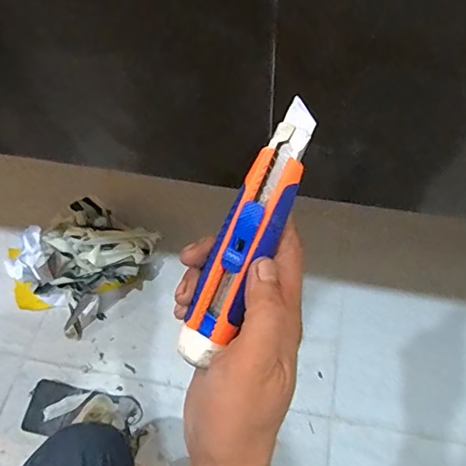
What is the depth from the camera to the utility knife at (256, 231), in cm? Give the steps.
Edge pixels: (307, 108), (189, 363)
Physical span across the view ≈ 16.3 cm
Span in the image = √((307 − 189)² + (363 − 108)²) = 281 px
Focal length ≈ 460 px
Depth = focal length × physical span ÷ span in the image = 460 × 16.3 ÷ 281 = 26.7 cm
